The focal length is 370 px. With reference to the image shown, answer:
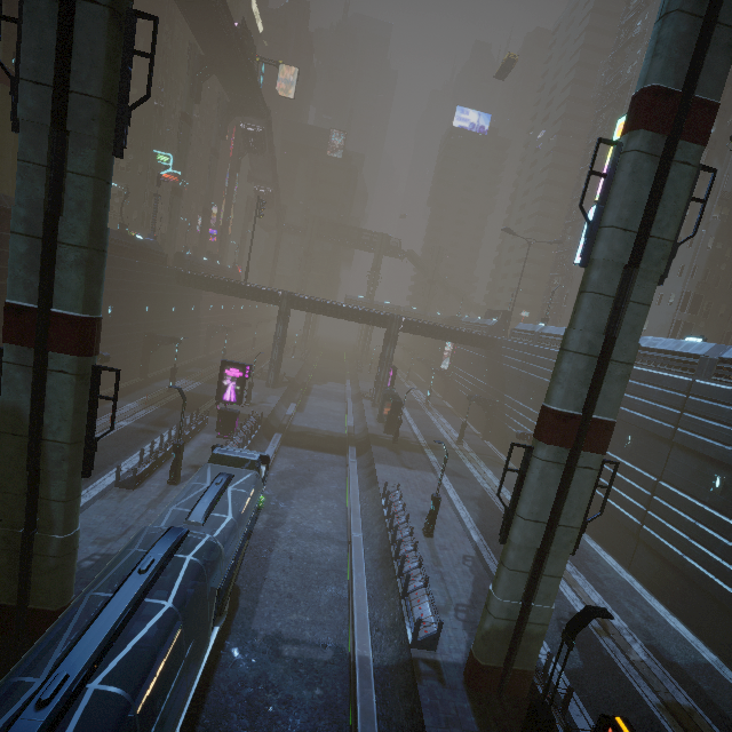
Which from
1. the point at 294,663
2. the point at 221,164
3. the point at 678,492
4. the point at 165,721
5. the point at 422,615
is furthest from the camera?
the point at 221,164

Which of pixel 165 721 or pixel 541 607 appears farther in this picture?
pixel 541 607

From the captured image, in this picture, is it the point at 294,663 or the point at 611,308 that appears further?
the point at 294,663

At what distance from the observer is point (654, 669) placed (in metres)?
15.2

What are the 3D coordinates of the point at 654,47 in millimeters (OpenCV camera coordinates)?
(7650, -8438, 9695)

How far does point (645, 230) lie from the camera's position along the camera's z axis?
10.1 m

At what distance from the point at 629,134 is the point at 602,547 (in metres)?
24.5

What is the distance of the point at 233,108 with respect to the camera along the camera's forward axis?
55.9 m

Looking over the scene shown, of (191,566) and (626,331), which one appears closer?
(626,331)

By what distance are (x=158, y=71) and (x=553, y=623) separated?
68609 mm

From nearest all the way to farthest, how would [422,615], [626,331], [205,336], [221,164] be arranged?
[626,331]
[422,615]
[205,336]
[221,164]

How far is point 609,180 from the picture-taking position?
10.3 m

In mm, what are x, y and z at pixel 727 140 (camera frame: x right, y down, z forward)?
(35637, -22238, 36031)

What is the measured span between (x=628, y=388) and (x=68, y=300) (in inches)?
1157

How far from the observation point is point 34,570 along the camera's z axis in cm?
1084

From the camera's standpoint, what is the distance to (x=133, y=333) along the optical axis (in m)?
36.0

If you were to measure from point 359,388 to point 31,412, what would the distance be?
4758 cm

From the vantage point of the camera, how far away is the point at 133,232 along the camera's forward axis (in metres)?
51.2

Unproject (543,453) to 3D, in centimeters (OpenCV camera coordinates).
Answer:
(545, 268, 1121)

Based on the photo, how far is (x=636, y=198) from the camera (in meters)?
10.1

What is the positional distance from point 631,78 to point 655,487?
54.7 metres

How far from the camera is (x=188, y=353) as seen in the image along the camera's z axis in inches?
2010

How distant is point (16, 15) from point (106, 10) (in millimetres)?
26125
